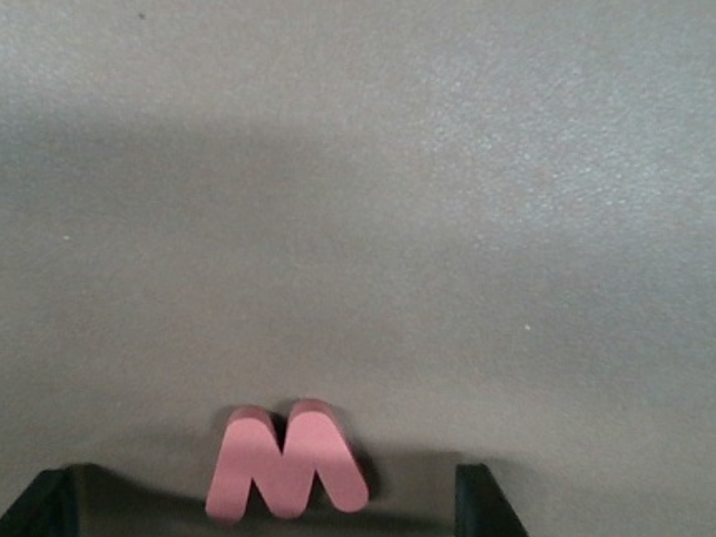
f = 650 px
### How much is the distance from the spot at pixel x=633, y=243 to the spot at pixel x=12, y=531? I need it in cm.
14.2

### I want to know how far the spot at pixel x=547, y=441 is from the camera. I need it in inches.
6.1

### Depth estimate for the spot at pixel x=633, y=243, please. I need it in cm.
14.9

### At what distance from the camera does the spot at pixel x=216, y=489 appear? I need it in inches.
5.6

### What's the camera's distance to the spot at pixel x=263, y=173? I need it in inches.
5.5

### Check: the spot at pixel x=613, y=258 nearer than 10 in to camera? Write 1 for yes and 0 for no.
1

